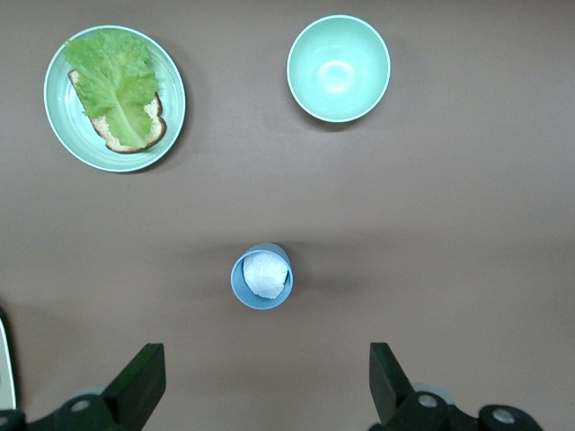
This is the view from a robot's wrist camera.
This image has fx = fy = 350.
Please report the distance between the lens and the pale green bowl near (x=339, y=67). about 49.2 centimetres
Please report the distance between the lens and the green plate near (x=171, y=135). about 50.5 centimetres
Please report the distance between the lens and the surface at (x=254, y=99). about 50.9 centimetres
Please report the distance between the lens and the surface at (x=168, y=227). about 53.8 centimetres
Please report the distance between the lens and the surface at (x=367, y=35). about 45.6 centimetres
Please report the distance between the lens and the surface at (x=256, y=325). about 56.1 centimetres
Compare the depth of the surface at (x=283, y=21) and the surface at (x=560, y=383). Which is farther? the surface at (x=560, y=383)
